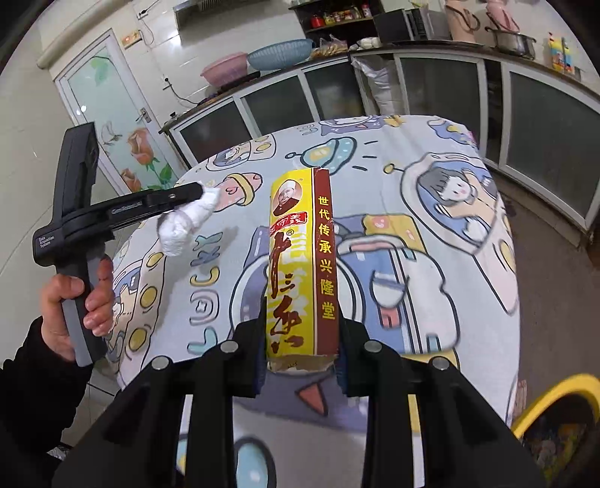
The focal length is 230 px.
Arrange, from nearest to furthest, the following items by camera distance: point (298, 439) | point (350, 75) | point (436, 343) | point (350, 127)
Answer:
1. point (298, 439)
2. point (436, 343)
3. point (350, 127)
4. point (350, 75)

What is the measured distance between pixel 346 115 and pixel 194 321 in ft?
5.991

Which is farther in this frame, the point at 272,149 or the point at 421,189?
the point at 272,149

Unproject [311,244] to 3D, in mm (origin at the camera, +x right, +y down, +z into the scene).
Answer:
(5, 0, 109)

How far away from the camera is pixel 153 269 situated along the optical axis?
385 millimetres

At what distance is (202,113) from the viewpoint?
1.177m

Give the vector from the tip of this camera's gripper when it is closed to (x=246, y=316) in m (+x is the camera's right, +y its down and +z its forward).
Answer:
(-0.064, 0.048, 0.127)

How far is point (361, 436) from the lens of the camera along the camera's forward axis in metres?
0.133

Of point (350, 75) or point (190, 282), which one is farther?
point (350, 75)

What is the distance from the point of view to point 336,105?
1.529 m

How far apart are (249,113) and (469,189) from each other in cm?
140.9

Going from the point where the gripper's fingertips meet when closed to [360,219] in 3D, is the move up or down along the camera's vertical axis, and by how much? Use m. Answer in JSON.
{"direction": "up", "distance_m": 0.070}

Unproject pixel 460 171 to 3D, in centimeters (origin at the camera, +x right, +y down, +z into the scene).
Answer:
(26.9, -12.1, 30.5)

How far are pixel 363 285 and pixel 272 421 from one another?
0.545 ft

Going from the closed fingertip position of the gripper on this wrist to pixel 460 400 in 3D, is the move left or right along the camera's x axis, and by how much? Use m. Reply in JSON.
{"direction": "right", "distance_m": 0.049}

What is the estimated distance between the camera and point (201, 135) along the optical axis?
50.09 inches

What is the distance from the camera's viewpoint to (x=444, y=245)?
23.1 cm

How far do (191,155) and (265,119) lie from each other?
0.547 meters

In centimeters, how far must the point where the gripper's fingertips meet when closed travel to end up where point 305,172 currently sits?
8.6

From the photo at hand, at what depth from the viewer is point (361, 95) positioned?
1486mm

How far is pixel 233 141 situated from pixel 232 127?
100 millimetres

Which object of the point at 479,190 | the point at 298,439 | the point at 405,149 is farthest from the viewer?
the point at 405,149

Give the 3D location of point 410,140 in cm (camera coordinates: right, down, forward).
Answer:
(23.2, -21.8, 41.0)

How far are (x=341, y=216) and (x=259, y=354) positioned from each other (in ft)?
0.876

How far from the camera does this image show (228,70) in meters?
1.151

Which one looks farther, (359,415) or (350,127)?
(350,127)

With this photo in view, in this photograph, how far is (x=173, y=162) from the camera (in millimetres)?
1799
